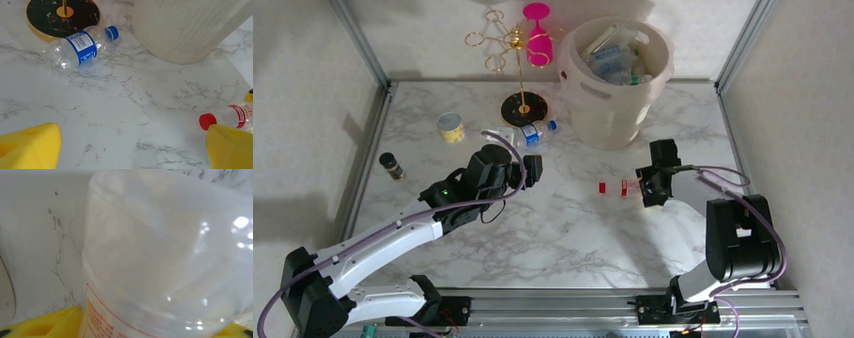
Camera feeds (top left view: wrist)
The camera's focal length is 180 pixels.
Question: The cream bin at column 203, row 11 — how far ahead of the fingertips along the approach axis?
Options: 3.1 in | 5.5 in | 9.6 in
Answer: 9.6 in

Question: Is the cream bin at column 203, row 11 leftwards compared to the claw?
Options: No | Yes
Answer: No

